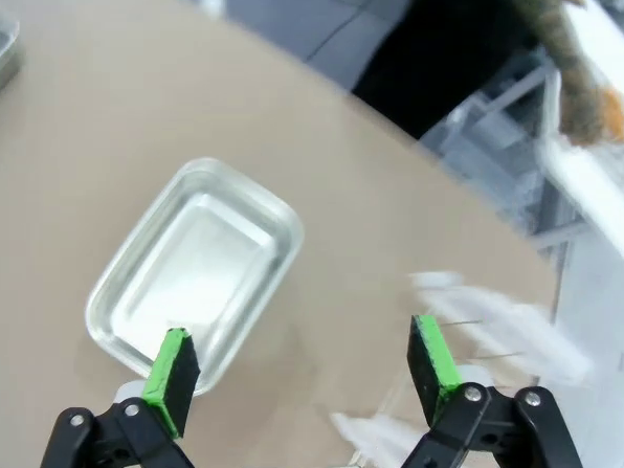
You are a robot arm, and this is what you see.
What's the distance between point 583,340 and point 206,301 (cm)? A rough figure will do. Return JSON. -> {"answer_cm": 168}
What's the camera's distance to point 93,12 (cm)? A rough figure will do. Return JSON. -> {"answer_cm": 40}
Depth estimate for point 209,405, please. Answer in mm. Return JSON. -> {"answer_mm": 334}
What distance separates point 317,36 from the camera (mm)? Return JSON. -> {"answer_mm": 1622}
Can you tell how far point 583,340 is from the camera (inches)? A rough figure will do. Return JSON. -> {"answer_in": 52}
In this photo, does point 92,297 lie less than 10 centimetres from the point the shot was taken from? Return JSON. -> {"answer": false}
